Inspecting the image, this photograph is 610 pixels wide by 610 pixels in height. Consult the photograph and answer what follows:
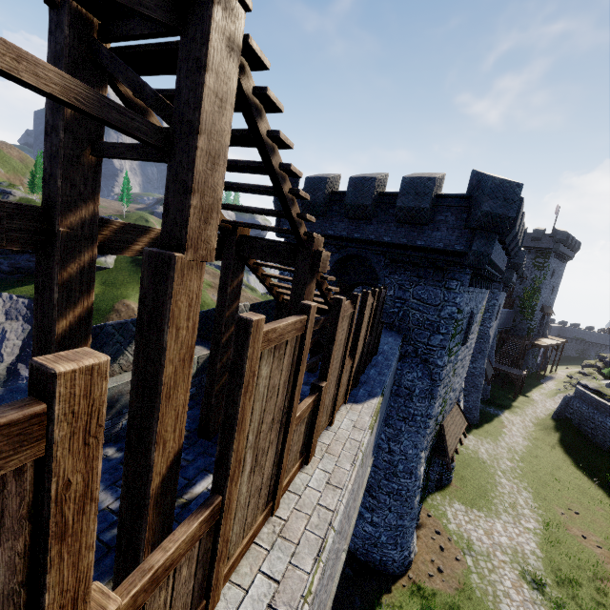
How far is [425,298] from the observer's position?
13.1 metres

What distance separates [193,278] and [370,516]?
50.2 ft

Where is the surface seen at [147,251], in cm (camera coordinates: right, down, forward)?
(-112, -38, 217)

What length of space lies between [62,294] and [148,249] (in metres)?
1.33

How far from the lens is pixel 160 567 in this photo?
5.08ft

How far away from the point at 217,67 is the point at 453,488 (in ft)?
81.4

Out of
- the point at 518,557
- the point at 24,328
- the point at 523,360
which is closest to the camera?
the point at 518,557

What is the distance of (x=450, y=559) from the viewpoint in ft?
48.7

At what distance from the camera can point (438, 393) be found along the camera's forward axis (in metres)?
13.3

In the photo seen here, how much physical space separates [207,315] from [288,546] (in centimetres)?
596

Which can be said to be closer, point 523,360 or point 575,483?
point 575,483

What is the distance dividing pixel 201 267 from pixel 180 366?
0.81m

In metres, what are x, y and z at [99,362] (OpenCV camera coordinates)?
(-0.63, 0.18, 0.94)

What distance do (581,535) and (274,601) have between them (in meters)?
25.3

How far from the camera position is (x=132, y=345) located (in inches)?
216

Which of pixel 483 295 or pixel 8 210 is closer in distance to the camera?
pixel 8 210

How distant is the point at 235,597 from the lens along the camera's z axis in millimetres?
2346

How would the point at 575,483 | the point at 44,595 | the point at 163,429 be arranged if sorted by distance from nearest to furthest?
the point at 44,595 → the point at 163,429 → the point at 575,483

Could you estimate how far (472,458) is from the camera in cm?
2386

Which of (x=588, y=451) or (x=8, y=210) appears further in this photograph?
(x=588, y=451)

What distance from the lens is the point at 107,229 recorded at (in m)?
3.27

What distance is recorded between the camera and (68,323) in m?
2.93

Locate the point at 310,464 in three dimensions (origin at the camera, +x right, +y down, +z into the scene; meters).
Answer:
(0.07, 2.09, 3.99)
